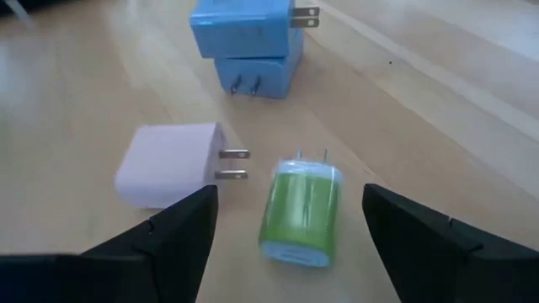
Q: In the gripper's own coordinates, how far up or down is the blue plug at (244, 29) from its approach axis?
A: Up by 0.065 m
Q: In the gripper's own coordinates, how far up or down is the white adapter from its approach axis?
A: Up by 0.006 m
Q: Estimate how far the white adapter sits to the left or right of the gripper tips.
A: Left by 0.055 m
